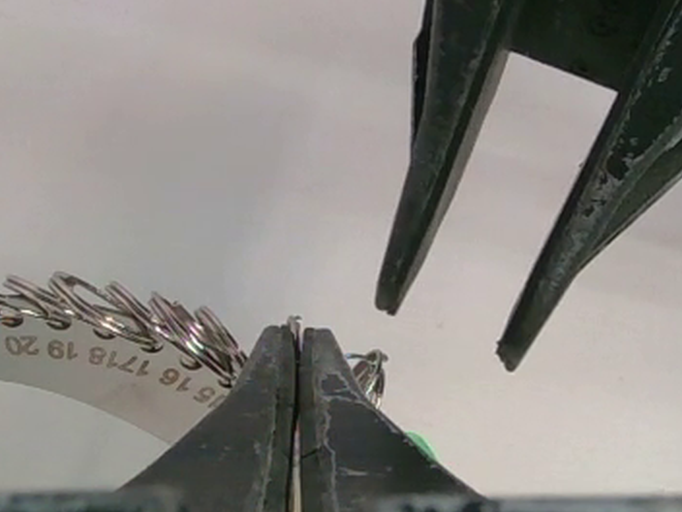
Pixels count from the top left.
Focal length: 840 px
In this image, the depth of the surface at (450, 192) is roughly 6.5 in.
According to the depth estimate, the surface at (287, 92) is 18.9 in from the camera.
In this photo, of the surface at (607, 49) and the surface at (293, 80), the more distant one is the surface at (293, 80).
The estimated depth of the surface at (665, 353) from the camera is 14.6 in.
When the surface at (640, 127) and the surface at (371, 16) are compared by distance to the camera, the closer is the surface at (640, 127).
